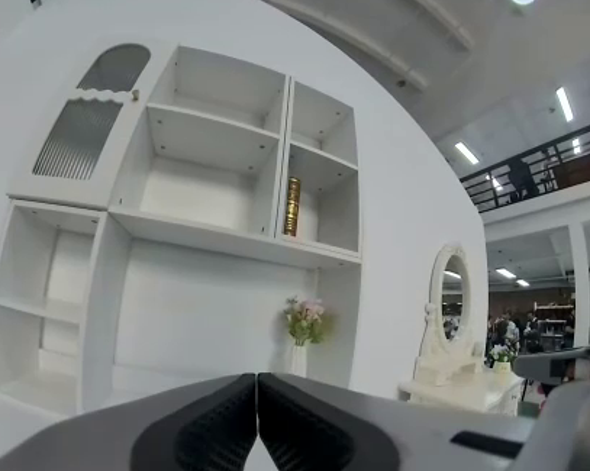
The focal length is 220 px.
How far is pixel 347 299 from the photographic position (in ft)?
2.20

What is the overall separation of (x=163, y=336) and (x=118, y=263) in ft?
0.89

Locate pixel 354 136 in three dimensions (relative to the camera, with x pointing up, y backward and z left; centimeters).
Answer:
(36.6, -80.2, -22.4)

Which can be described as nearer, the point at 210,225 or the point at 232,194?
the point at 210,225

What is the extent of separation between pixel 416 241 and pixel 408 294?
31.6 centimetres

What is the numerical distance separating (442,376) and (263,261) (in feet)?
3.62

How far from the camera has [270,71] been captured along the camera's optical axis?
706 mm

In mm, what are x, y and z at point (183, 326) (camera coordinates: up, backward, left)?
(-286, -590, 349)

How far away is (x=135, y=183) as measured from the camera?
0.53m

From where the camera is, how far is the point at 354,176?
2.487 ft

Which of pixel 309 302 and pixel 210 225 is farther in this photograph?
pixel 309 302

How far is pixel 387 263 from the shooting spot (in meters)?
1.05

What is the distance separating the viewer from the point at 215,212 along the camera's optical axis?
0.73m

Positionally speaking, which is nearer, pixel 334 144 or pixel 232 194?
pixel 232 194

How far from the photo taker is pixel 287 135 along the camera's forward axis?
2.128 ft

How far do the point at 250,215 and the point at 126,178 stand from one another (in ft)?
1.39

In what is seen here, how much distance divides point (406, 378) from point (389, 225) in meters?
0.82

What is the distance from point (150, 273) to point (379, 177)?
45.23 inches

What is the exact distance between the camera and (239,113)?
2.831 feet

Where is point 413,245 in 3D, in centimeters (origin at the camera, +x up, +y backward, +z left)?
(-4.2, -119.0, -66.6)

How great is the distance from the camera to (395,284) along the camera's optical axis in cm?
105.2

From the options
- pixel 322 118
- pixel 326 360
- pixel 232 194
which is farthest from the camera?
pixel 322 118

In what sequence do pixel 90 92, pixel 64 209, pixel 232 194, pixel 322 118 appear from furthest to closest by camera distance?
1. pixel 322 118
2. pixel 232 194
3. pixel 90 92
4. pixel 64 209
